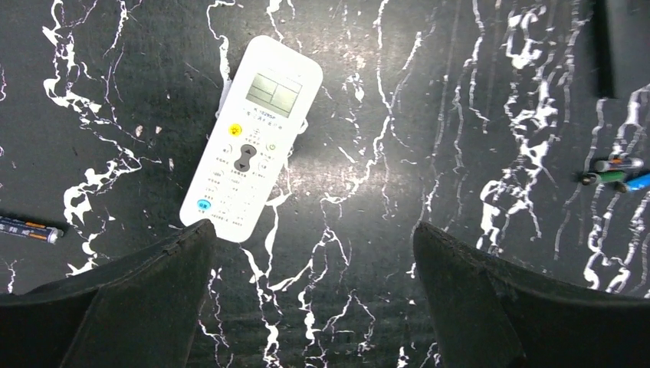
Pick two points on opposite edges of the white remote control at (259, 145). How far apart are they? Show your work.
Actual span ≈ 4.8 cm
Endpoints: (215, 125), (285, 157)
Span in pixels = √((285 - 215)² + (157 - 125)²) = 77 px
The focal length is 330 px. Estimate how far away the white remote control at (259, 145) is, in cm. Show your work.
Depth = focal length × actual span / span in pixels = 330 × 4.8 / 77 = 20.6 cm
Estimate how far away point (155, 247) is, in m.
0.109
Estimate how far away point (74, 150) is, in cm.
20.9
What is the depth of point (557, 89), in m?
0.272
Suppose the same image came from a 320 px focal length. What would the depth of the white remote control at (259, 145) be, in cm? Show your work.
Depth = focal length × actual span / span in pixels = 320 × 4.8 / 77 = 19.9 cm
